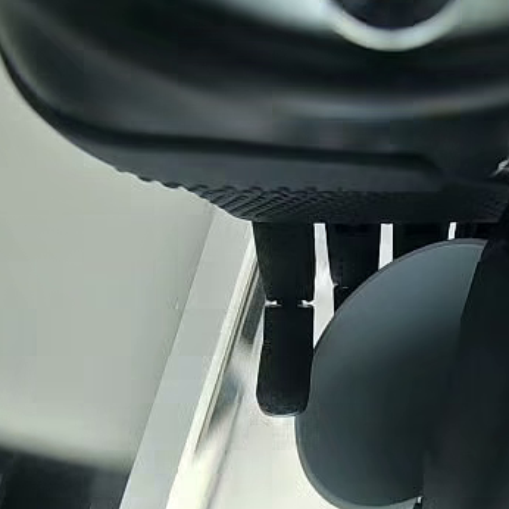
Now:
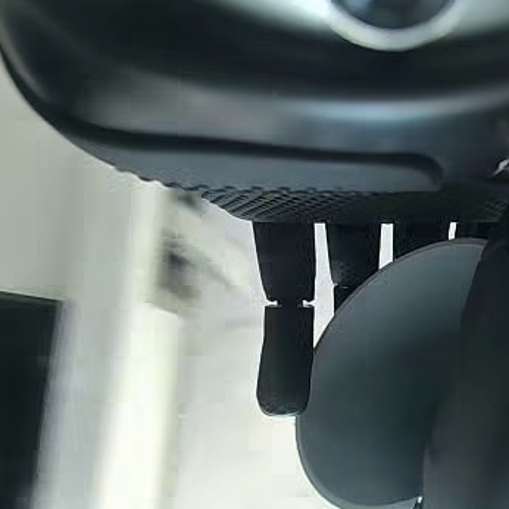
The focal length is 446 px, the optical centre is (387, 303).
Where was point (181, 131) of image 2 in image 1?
on the gripper
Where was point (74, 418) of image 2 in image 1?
[157, 503]
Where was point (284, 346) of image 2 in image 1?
on the gripper
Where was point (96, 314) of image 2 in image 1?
[183, 426]
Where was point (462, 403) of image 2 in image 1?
on the gripper
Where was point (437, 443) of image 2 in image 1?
on the gripper
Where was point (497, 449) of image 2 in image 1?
on the gripper
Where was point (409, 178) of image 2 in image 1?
on the gripper
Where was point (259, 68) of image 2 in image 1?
on the gripper
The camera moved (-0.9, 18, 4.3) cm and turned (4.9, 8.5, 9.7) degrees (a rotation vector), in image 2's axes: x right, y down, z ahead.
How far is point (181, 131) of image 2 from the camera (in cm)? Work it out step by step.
Same point in image 1: it moves with the camera, so can't triangulate
Estimated depth ≈ 5.9 cm
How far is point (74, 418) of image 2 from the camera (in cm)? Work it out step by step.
Same point in image 1: (157, 503)
Lens distortion: small
With the camera's turn undone = (157, 503) rotated by (-4.9, -8.5, -9.7) degrees = (99, 620)
Disparity in y = 620 - 418 = 202 px
Pixels from centre = 620 - 303 = 317 px
Depth = (focal length · move down - pixels from centre · move ahead) / disparity = (446 · 18 - 317 · 4.3) / 202 = (8028 - 1363.1) / 202 = 6664.9 / 202 = 33.0 cm
